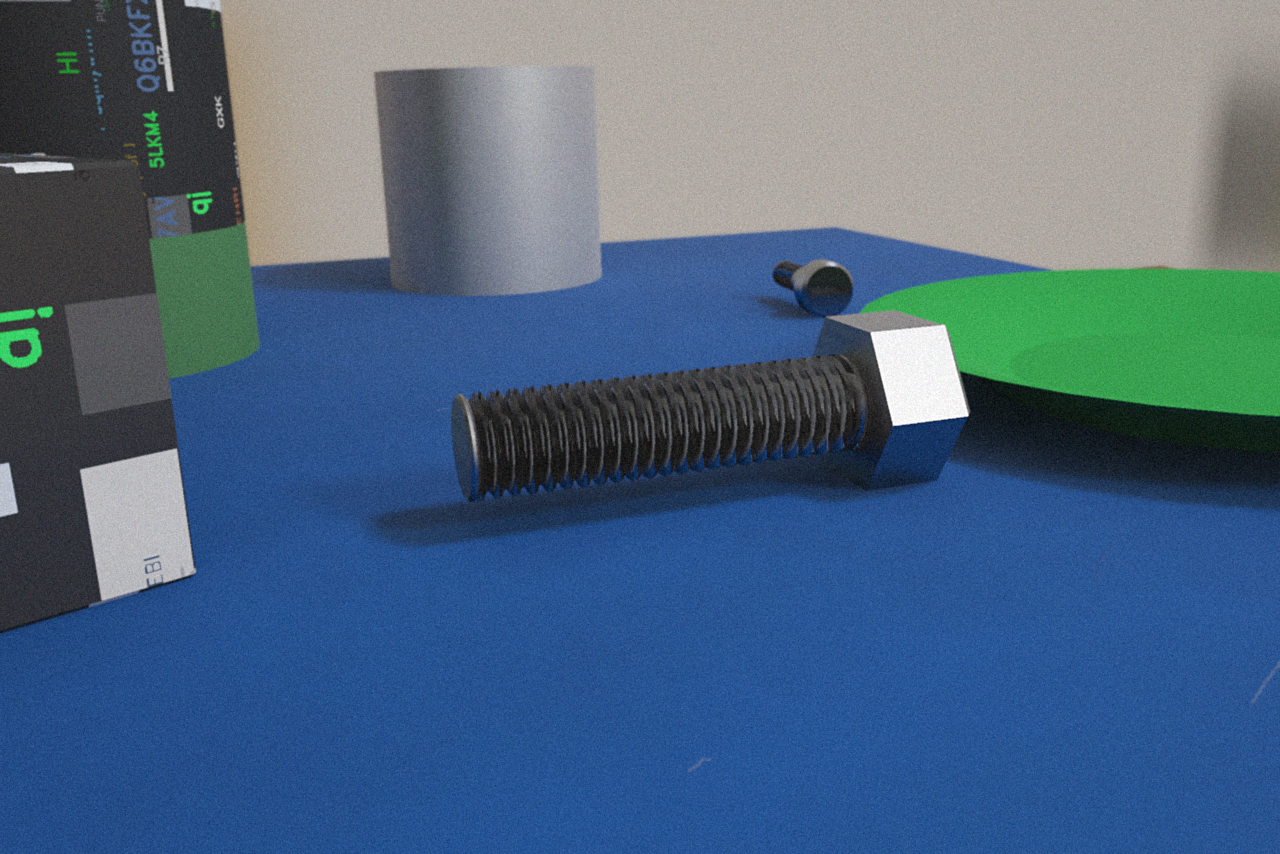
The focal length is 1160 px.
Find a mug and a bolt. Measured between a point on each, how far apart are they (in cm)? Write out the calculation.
Mug: at (490, 178), depth ≈ 44.7 cm
Bolt: at (731, 416), depth ≈ 21.3 cm
Offset across the image ≈ 12.0 cm
Depth offset = 44.7 − 21.3 = 23.4 cm
Total distance = √(offset across the image² + depth offset²) = √(12.0² + 23.4²) = 26.3 cm
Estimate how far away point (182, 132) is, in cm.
32.5
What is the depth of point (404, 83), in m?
0.446
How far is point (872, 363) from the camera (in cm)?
21.7
